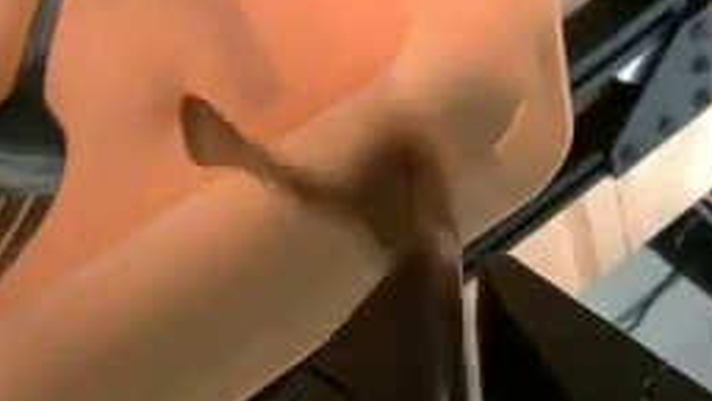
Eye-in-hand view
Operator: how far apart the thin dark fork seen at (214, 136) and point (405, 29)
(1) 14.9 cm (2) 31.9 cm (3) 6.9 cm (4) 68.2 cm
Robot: 3
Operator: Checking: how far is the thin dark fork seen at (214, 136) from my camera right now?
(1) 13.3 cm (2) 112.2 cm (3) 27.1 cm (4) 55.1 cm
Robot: 3
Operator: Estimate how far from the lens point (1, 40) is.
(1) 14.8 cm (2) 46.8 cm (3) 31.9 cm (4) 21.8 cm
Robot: 4
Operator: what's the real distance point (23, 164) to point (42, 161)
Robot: 0.5 cm.
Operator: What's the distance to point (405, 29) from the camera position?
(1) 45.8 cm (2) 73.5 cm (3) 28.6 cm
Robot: 3
